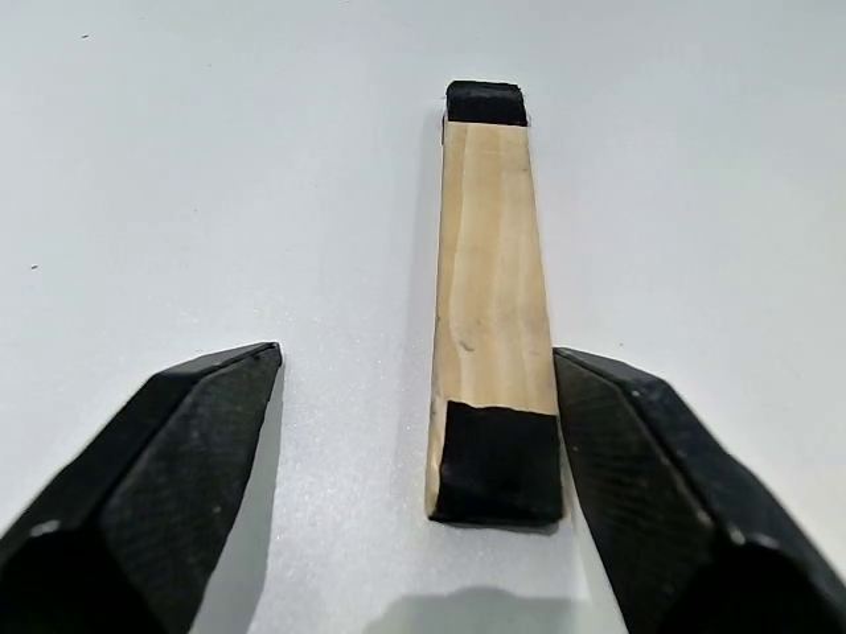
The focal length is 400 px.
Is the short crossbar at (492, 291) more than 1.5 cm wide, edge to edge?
yes
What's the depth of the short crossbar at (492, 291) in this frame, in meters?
roughly 0.099 m
